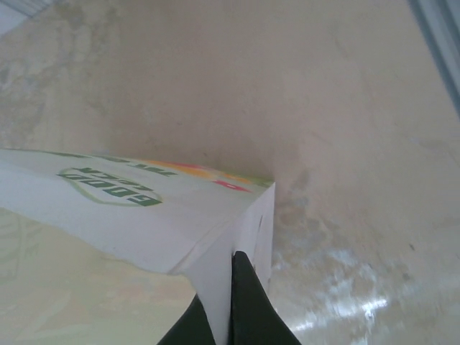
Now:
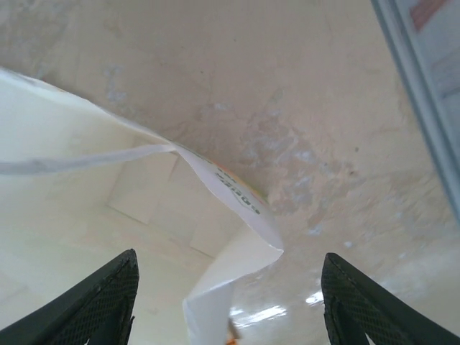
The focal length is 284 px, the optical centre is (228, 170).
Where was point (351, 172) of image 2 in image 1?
[405, 276]
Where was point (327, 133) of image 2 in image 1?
[370, 226]
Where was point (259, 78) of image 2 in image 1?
[278, 159]
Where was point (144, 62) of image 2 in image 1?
[136, 144]
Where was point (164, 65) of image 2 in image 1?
[159, 146]
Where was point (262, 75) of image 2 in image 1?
[281, 155]
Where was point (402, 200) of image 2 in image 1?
out of view
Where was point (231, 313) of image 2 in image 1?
out of view
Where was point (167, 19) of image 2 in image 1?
[158, 90]
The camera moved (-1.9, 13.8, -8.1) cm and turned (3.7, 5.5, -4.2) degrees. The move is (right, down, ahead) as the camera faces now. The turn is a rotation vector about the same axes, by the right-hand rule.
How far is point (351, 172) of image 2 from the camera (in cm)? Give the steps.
Same point in image 1: (405, 276)
Lens distortion: small
Without the rotation = (405, 276) rotated by (-3.7, -5.5, 4.2) degrees = (365, 303)
Shift in y = 303 − 172 = 131 px
Pixels from centre = 303 − 170 = 133 px
Depth = (focal length × move down − pixels from centre × move ahead) / shift = (284 × 13.8 − 133 × (-8.1)) / 131 = (3919.2 − (-1077.3)) / 131 = 4996.5 / 131 = 38.1 cm
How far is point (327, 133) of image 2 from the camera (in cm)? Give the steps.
Same point in image 1: (370, 226)
Lens distortion: small
Without the rotation = (370, 226) rotated by (-3.7, -5.5, 4.2) degrees = (334, 252)
Shift in y = 252 − 133 = 119 px
Pixels from centre = 252 − 170 = 82 px
Depth = (focal length × move down − pixels from centre × move ahead) / shift = (284 × 13.8 − 82 × (-8.1)) / 119 = (3919.2 − (-664.2)) / 119 = 4583.4 / 119 = 38.5 cm
